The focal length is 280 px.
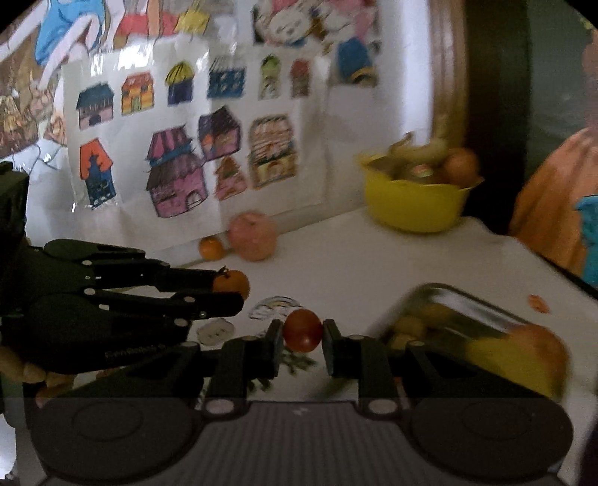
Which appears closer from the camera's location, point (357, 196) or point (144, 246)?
point (144, 246)

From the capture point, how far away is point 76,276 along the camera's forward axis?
122 millimetres

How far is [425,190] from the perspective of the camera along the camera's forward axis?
1.133 ft

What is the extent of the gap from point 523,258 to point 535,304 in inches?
4.82

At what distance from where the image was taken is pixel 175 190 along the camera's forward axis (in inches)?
12.57

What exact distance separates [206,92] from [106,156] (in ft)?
0.470

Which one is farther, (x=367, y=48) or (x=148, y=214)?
(x=367, y=48)

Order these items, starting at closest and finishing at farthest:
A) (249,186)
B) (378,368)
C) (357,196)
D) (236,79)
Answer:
1. (378,368)
2. (236,79)
3. (249,186)
4. (357,196)

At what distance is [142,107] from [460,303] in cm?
42.8

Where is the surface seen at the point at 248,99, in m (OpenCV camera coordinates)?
(-0.069, -0.215, 0.321)

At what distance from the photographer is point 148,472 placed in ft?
0.103

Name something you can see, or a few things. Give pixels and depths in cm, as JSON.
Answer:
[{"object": "metal tray", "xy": [482, 318], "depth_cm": 25.5}, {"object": "small dark red round fruit", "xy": [302, 331], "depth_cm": 13.8}]

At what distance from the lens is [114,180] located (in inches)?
10.52

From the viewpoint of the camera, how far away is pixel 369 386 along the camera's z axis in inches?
2.62

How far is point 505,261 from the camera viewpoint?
350mm

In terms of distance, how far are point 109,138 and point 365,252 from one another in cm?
36.9

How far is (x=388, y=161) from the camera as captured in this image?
0.401m

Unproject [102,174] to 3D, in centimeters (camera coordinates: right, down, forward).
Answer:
(-23.3, -10.2, 25.5)
